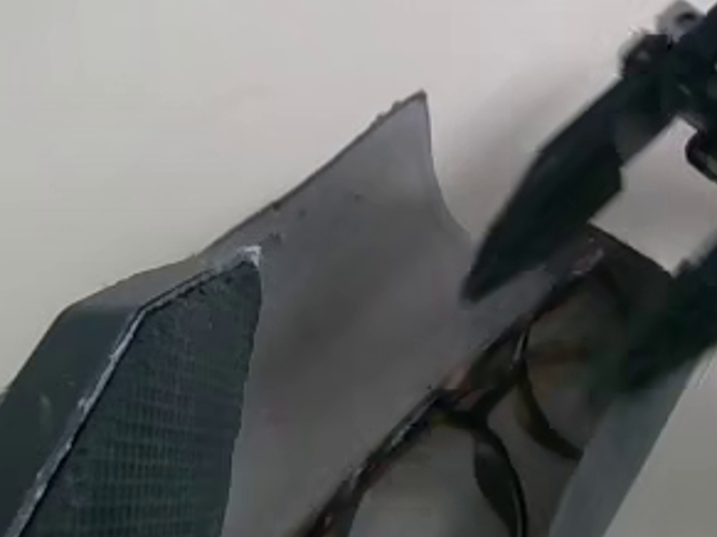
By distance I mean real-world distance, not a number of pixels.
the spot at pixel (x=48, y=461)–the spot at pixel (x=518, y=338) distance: 20.8 cm
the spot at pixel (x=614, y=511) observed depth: 23.0 cm
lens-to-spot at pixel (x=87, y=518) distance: 6.8 cm
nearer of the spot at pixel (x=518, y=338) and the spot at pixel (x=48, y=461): the spot at pixel (x=48, y=461)
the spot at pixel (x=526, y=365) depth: 25.9 cm
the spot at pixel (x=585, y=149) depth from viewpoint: 25.0 cm
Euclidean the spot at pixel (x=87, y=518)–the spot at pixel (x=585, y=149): 20.3 cm
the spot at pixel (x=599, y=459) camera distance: 20.8 cm
